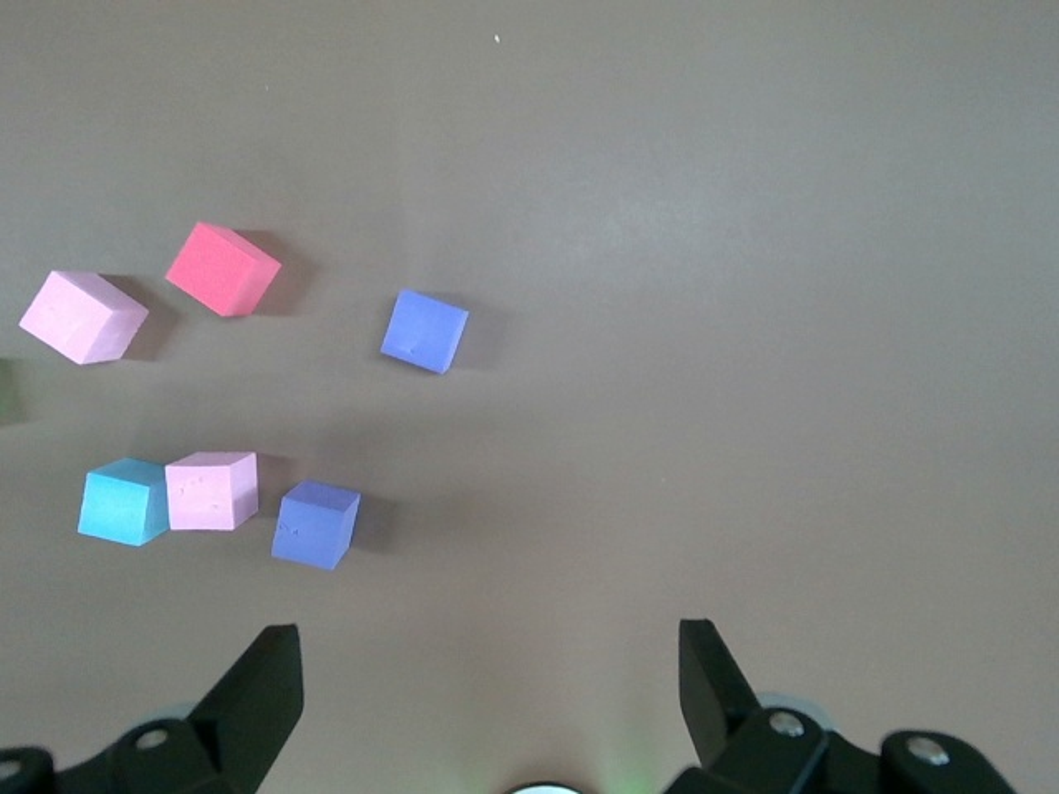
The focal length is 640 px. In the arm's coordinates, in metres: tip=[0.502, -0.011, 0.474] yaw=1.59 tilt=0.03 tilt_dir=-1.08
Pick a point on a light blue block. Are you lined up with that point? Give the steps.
Light blue block: pixel (424, 331)
Spot straight below the gripper: (529, 397)
Error right in the picture ≈ -0.092 m
Error up in the picture ≈ 0.068 m
Picture right, in the arm's axes = (cos(yaw), sin(yaw)) = (cos(1.59), sin(1.59)) = (-0.019, 1.000)
Picture up, in the arm's axes = (-sin(yaw), cos(yaw)) = (-1.000, -0.019)
Move = error right × picture right + error up × picture up = -0.092 × (-0.019, 1.000) + 0.068 × (-1.000, -0.019) = (-0.066, -0.093) m
New position = tip + move = (0.502, -0.011) + (-0.066, -0.093) = (0.436, -0.104) m
Length of the move = √((-0.066)² + (-0.093)²) = 0.114 m
Lined up (within 0.02 m)? 0.114 ≥ 0.02, so no
